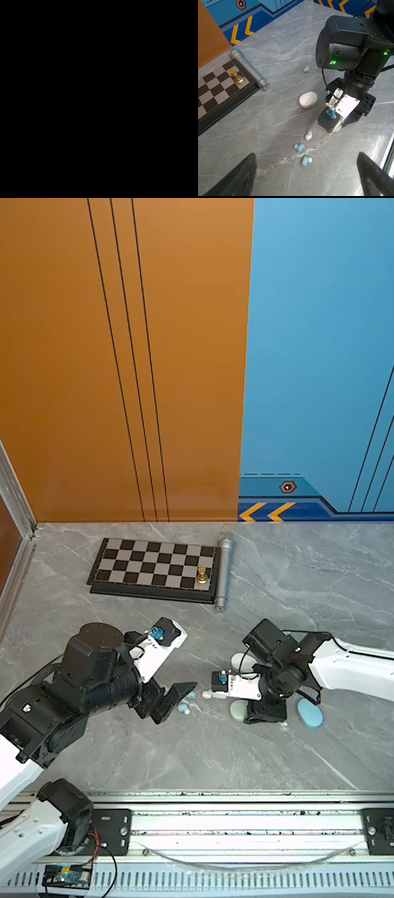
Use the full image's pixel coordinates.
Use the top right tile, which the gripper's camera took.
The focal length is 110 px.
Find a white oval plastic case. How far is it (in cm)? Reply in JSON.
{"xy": [307, 102], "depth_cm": 33.7}
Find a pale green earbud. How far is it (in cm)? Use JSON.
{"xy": [306, 69], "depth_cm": 41.7}
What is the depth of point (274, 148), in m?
0.30
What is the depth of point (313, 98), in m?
0.34
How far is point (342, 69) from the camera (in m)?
0.18
